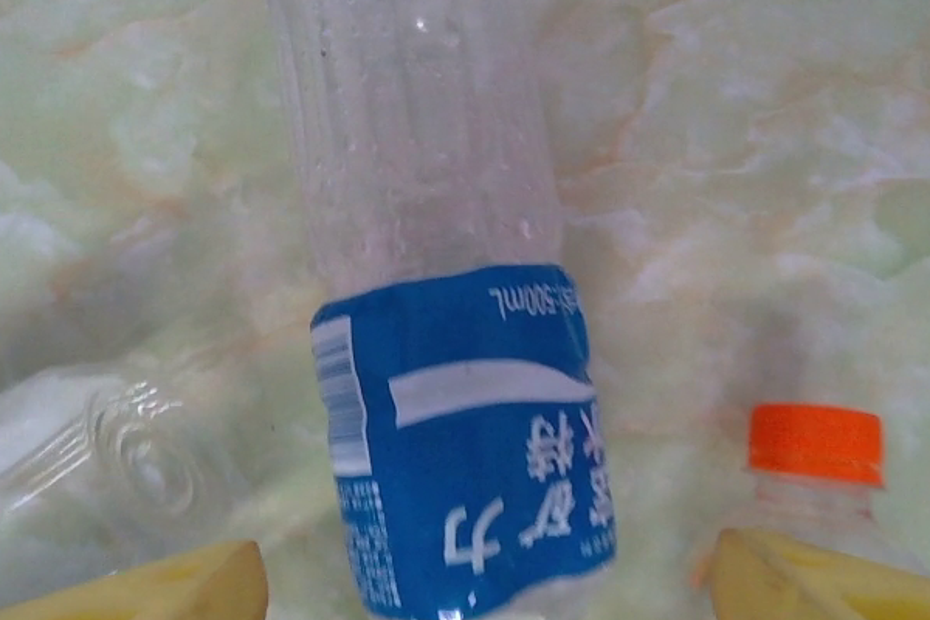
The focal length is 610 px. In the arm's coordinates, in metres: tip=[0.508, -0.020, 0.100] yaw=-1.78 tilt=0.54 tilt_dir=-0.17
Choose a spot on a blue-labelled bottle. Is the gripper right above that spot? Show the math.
Blue-labelled bottle: at (467, 436)
Spot straight below the gripper: (490, 532)
Error right in the picture ≈ -0.004 m
Error up in the picture ≈ 0.019 m
Picture right, in the arm's axes = (cos(yaw), sin(yaw)) = (cos(-1.78), sin(-1.78)) = (-0.208, -0.978)
Picture up, in the arm's axes = (-sin(yaw), cos(yaw)) = (0.978, -0.208)
Move = error right · picture right + error up · picture up = -0.004 · (-0.208, -0.978) + 0.019 · (0.978, -0.208) = (0.019, 0.000) m
New position = tip + move = (0.508, -0.020) + (0.019, 0.000) = (0.527, -0.020) m
Length of the move = √(0.019² + 0.000²) = 0.019 m
Lined up (within 0.02 m)? 0.019 < 0.02, so yes
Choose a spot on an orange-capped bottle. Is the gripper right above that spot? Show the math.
Orange-capped bottle: at (816, 450)
Spot straight below the gripper: (490, 532)
Error right in the picture ≈ 0.079 m
Error up in the picture ≈ 0.011 m
Picture right, in the arm's axes = (cos(yaw), sin(yaw)) = (cos(-1.78), sin(-1.78)) = (-0.208, -0.978)
Picture up, in the arm's axes = (-sin(yaw), cos(yaw)) = (0.978, -0.208)
Move = error right · picture right + error up · picture up = 0.079 · (-0.208, -0.978) + 0.011 · (0.978, -0.208) = (-0.006, -0.080) m
New position = tip + move = (0.508, -0.020) + (-0.006, -0.080) = (0.502, -0.100) m
Length of the move = √((-0.006)² + (-0.080)²) = 0.080 m
Lined up (within 0.02 m)? 0.080 ≥ 0.02, so no
